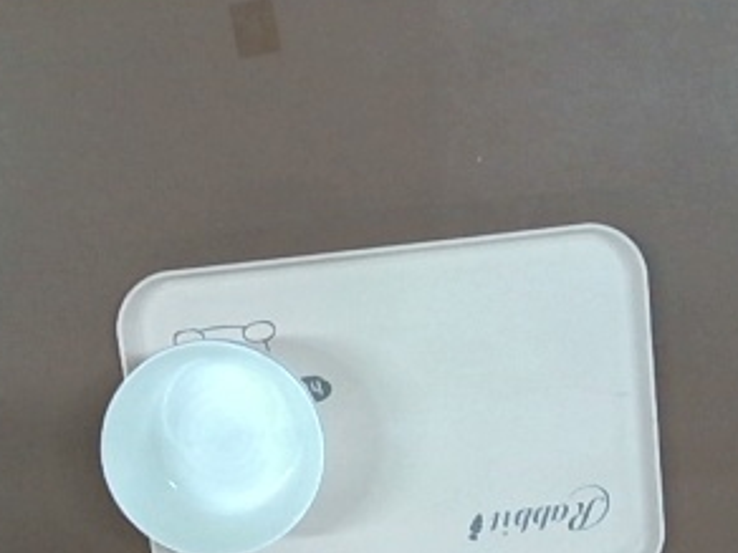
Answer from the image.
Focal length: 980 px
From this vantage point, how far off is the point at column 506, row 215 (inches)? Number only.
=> 22.5
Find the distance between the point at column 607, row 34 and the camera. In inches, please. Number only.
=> 22.3
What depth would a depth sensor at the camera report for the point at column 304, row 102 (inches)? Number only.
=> 22.3
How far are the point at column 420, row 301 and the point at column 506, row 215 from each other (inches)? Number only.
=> 2.7
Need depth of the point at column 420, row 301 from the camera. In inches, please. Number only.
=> 22.5
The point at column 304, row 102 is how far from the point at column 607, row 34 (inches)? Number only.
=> 6.9
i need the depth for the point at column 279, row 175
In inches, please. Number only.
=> 22.4
